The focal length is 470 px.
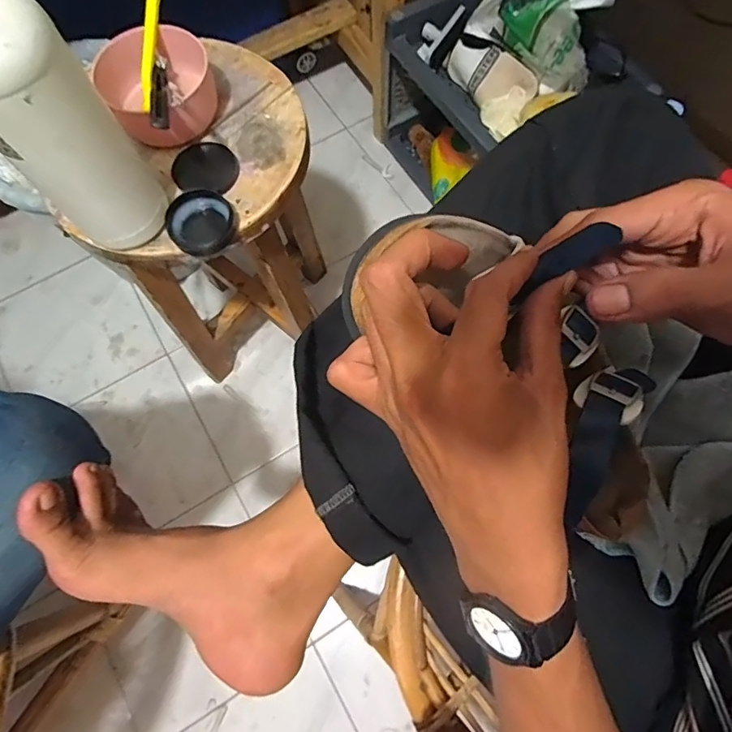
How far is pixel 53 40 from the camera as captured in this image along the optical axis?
30.7 cm

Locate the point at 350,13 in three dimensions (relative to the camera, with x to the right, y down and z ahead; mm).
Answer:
(-32, -760, 1018)

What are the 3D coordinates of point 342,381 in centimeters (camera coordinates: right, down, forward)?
(-1.1, 0.7, 22.1)

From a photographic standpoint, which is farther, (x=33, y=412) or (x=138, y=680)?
(x=138, y=680)

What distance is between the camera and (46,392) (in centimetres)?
91.5

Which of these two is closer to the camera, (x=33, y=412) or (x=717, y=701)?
(x=717, y=701)

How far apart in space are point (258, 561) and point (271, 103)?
1.506 feet

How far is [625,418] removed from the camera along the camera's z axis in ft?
0.757

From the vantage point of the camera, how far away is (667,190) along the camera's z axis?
0.731 feet

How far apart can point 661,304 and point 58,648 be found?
2.453 feet

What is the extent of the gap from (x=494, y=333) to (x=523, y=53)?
0.776 m

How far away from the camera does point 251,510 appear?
0.842m

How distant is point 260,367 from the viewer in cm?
93.3

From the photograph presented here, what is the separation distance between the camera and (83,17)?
84.3cm

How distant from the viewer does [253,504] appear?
2.777 feet

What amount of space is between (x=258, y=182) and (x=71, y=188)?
0.168 meters

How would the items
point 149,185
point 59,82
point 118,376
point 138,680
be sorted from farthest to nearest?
point 118,376 > point 138,680 > point 149,185 > point 59,82

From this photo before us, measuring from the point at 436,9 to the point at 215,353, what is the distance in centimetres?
73.2

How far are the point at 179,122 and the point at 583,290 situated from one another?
1.378 ft

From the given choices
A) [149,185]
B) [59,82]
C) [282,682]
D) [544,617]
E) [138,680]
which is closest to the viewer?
[544,617]

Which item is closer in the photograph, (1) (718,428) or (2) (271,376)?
(1) (718,428)

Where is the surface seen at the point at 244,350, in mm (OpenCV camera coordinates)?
(-243, -30, 947)

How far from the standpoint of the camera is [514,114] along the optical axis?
0.775 meters
